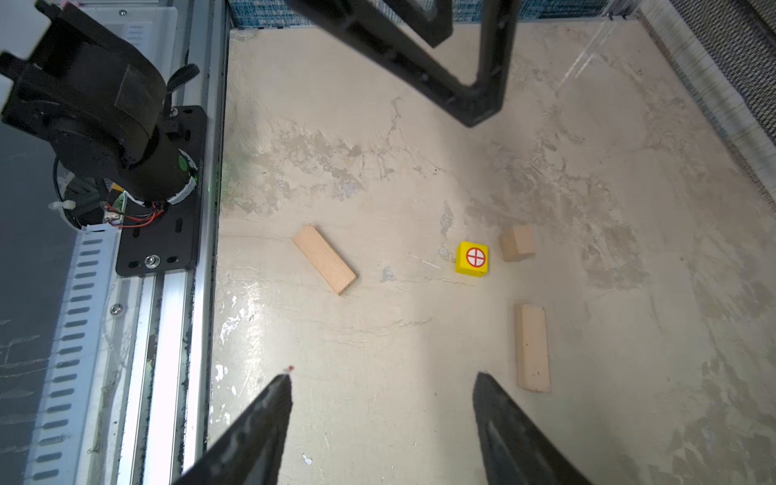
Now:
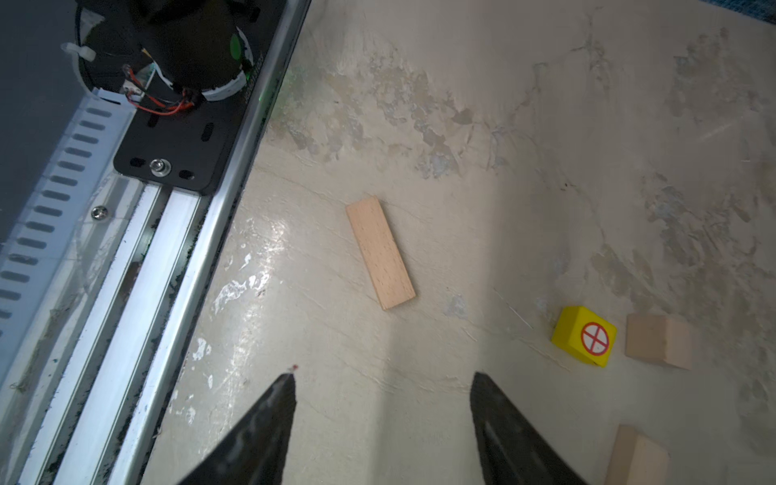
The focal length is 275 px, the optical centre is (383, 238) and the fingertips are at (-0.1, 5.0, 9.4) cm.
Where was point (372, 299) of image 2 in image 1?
[329, 291]
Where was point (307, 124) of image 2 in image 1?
[248, 194]
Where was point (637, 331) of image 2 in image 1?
[505, 243]
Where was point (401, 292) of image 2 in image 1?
[346, 278]
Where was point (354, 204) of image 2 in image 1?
[297, 234]
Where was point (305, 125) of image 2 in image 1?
[247, 195]
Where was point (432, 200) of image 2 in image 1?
[350, 212]
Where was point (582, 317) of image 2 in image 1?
[464, 247]
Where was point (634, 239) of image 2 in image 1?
[489, 187]
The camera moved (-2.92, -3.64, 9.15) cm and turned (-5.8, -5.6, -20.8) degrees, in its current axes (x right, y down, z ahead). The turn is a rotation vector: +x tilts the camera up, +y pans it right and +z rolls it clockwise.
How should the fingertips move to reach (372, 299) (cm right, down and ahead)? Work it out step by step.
Same point in image 1: (329, 291)
Lens distortion: small
With the camera's turn undone = (329, 291) rotated by (5.8, 5.6, 20.8) degrees = (346, 245)
Parallax in y = 245 − 299 = -54 px
Pixels from centre = 245 − 238 = 7 px
Depth = (focal length × move down − pixels from centre × move ahead) / parallax = (275 × (-3.64) − 7 × 9.15) / (-54) = (-1001 − 64.05) / (-54) = -1065.05 / (-54) = 19.7 cm
Right of the camera ≈ -0.8 cm
Down from the camera ≈ 4.1 cm
From the fingertips = (right, down, depth) − fingertips = (-0.8, 4.1, 19.7) − (-0.1, 5.0, 9.4) = (-0.7, -0.9, 10.3) cm
Between the fingers? no
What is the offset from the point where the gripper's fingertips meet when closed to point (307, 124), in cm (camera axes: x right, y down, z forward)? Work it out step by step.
Same point in image 1: (248, 194)
Lens distortion: small
With the camera's turn undone = (248, 194) rotated by (5.8, 5.6, 20.8) degrees = (305, 127)
Parallax in y = 127 − 124 = 3 px, too small to triangulate
Depth ≈ 22.6 cm
Right of the camera ≈ -6.3 cm
Down from the camera ≈ -8.8 cm
From the fingertips = (right, down, depth) − fingertips = (-6.3, -8.8, 22.6) − (-0.1, 5.0, 9.4) = (-6.2, -13.8, 13.2) cm
Between the fingers? no
